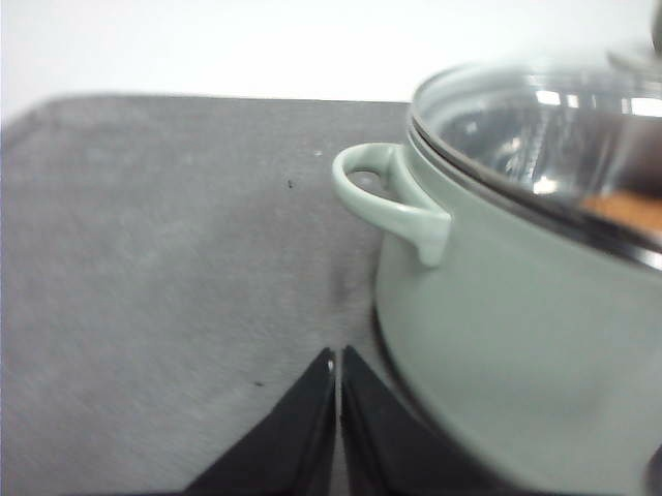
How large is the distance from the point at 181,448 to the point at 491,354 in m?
0.154

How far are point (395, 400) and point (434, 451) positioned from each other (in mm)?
19

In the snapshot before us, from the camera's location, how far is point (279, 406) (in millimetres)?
94

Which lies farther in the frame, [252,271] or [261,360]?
[252,271]

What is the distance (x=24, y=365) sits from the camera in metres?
0.266

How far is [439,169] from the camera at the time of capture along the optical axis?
18.5cm

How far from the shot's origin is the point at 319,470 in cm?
8.7

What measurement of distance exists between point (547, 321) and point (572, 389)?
0.025 meters

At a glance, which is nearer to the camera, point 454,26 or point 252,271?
point 252,271

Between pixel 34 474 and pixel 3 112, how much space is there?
660 millimetres

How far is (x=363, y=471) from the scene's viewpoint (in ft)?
0.271

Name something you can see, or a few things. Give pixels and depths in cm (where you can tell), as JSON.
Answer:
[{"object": "potato", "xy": [625, 213]}, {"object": "steamer", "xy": [517, 341], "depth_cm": 17.2}]

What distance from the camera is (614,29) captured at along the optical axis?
687mm

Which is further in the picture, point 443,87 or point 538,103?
point 538,103

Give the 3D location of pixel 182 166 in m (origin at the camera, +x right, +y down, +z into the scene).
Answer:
(-0.171, -0.085, 0.497)

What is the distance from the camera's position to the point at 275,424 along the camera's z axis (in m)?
0.087

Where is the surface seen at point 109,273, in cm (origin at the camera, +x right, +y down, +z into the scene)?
(-16.9, 1.9, 33.9)

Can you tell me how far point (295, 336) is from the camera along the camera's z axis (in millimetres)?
296
